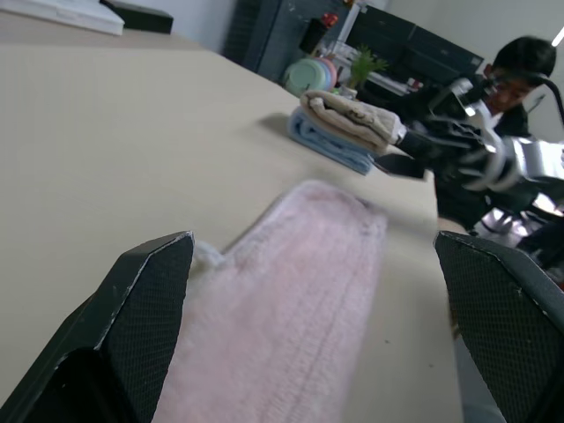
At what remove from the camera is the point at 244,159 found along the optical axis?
1.384 ft

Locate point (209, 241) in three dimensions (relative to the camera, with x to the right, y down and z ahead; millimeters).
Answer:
(-56, 23, 266)

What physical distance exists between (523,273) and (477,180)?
1.258ft

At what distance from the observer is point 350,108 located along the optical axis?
20.91 inches

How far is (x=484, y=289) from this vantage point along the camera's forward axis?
0.254ft

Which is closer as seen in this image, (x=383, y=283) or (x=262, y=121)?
(x=383, y=283)

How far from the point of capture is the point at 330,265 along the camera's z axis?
300 millimetres

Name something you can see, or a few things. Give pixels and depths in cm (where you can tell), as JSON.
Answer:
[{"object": "person", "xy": [520, 62]}, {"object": "towel", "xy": [291, 292], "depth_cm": 24.8}]

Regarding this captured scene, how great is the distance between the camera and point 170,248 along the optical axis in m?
0.087

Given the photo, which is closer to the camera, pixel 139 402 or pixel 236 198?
pixel 139 402

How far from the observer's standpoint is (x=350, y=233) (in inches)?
14.30

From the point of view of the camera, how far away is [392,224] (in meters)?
0.436

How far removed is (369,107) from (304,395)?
49.4 cm

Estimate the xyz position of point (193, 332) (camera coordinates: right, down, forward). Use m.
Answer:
(-0.047, 0.064, 0.184)

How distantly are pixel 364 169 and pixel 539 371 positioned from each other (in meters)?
0.514

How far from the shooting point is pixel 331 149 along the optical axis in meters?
0.555

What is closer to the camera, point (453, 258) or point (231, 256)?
point (453, 258)

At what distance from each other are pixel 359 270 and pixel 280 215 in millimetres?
89
